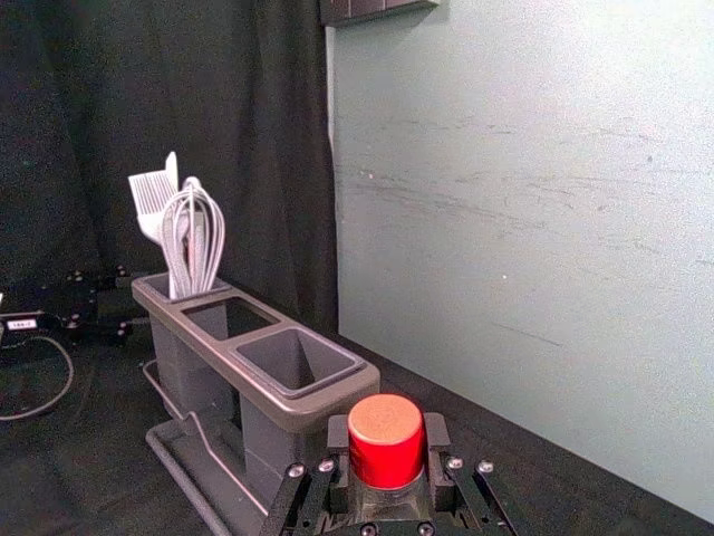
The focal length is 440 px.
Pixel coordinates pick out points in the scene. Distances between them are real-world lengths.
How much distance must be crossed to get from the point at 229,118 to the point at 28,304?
57.0 centimetres

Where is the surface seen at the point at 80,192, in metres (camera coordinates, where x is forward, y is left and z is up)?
(0.759, 0.479, 0.133)

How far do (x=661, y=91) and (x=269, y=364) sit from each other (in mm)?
565

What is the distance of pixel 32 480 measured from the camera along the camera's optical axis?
365 millimetres

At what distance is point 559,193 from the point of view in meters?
0.638

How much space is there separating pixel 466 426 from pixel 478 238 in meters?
0.391

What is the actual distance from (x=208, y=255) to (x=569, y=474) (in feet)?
1.153

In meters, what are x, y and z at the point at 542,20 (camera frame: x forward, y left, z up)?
(0.605, -0.259, 0.345)

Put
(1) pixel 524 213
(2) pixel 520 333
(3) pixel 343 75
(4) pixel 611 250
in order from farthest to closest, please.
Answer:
(3) pixel 343 75 > (2) pixel 520 333 > (1) pixel 524 213 > (4) pixel 611 250

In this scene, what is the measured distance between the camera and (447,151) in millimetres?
758

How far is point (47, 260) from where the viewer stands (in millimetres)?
752

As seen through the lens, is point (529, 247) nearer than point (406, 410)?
No

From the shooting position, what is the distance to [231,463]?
0.371 meters

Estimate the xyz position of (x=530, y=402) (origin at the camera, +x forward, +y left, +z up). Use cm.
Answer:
(74.6, -29.8, -22.7)

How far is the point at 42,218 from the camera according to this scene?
28.76 inches

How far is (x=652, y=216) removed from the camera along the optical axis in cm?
56.2

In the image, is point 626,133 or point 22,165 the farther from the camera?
point 22,165

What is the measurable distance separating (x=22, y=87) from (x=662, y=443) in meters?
1.077

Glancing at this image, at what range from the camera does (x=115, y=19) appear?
728mm

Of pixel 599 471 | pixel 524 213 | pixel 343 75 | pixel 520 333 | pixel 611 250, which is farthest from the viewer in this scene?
pixel 343 75

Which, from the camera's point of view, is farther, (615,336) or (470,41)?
(470,41)

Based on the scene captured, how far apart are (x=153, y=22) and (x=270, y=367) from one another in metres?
0.755

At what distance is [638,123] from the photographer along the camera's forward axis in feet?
1.806
